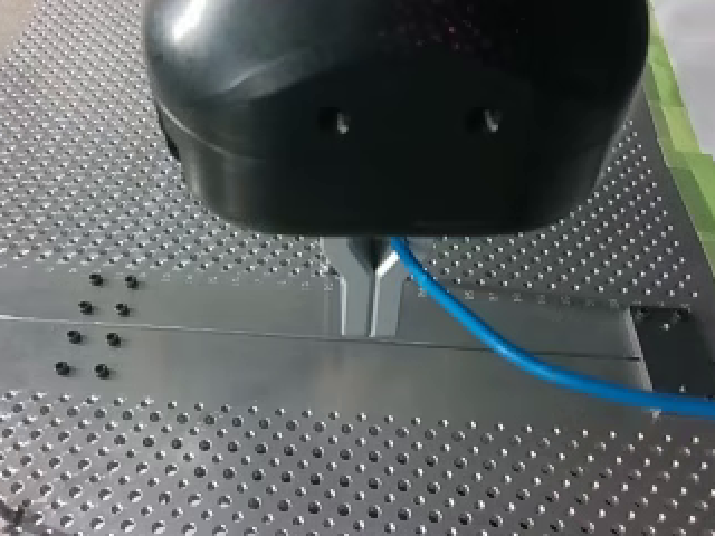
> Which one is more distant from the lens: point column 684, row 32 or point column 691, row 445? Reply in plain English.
I'd go with point column 684, row 32.
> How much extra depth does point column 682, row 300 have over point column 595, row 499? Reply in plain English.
Roughly 12.4 cm farther from the camera.
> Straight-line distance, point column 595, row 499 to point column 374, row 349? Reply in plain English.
Around 18.7 cm.
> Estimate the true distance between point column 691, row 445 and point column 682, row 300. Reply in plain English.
About 14.0 cm, straight-line.
